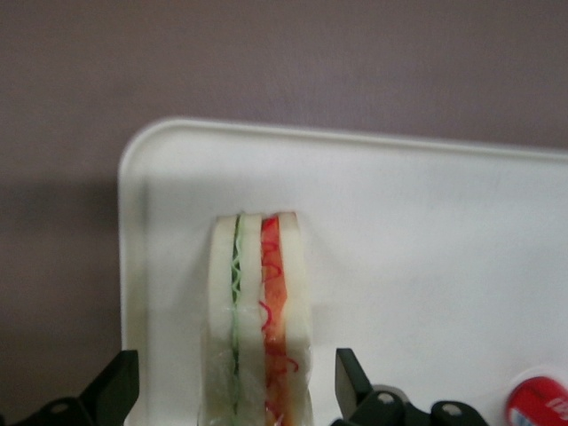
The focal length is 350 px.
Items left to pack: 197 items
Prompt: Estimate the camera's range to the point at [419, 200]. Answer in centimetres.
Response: 21.9 centimetres

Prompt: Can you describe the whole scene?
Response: A wrapped sandwich with green and red fillings lies in a white tray with rounded corners, on a brownish-grey surface. Two black gripper fingers reach in from the bottom edge, and part of a red object shows at the lower right.

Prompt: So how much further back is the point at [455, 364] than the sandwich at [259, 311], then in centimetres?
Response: 8.7 centimetres

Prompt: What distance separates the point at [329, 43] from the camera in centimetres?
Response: 19.8 centimetres

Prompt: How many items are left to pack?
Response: There are 197 items left to pack.

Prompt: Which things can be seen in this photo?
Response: Sandwich, white tray, red can-like object, black gripper fingers

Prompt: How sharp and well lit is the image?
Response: The image is somewhat blurry and dimly lit, with soft shadows.

